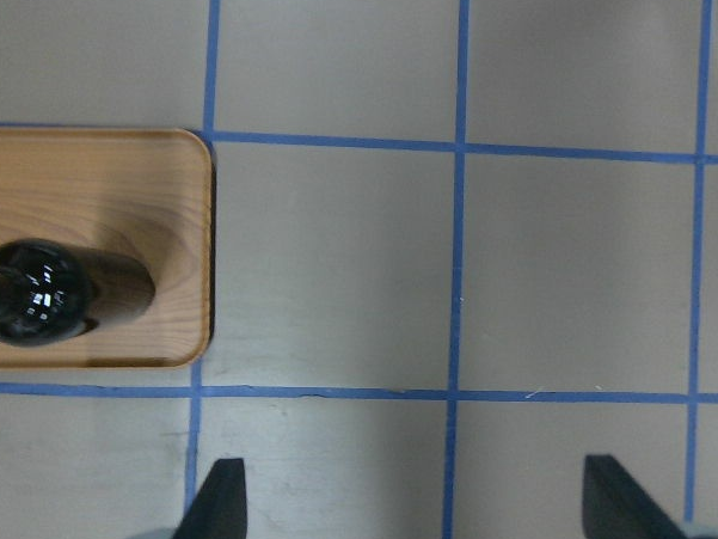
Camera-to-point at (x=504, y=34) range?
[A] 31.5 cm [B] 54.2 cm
B
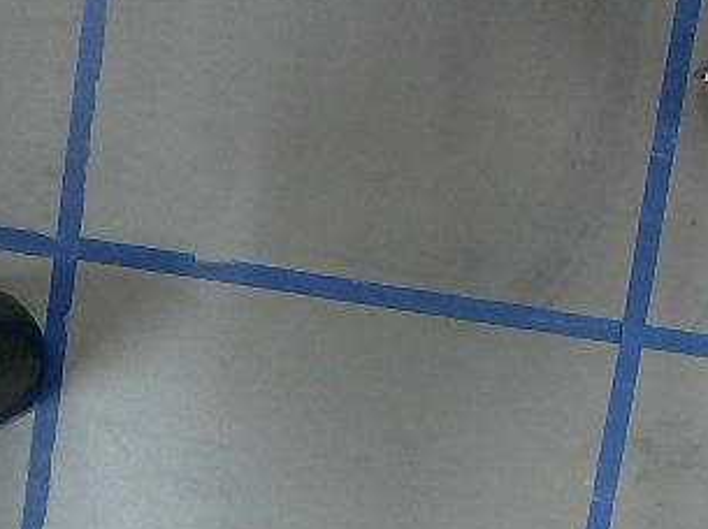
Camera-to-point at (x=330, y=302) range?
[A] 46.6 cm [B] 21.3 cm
A
